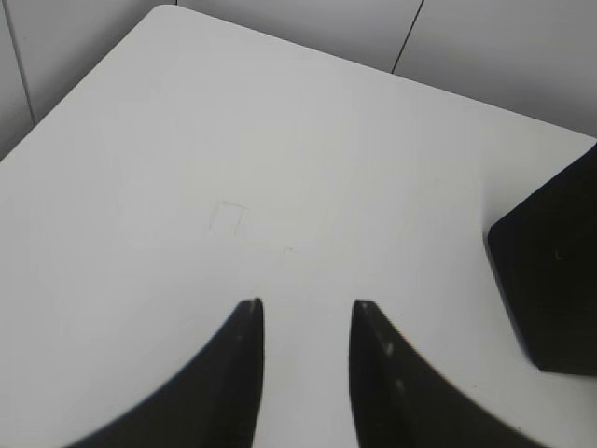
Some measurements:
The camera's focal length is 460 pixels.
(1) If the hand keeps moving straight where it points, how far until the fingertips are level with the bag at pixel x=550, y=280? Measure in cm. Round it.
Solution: I'd say 25 centimetres.
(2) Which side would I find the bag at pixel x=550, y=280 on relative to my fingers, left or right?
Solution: The bag at pixel x=550, y=280? right.
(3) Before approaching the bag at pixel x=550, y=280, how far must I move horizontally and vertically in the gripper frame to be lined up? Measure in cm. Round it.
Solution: Go 21 centimetres right and 12 centimetres down.
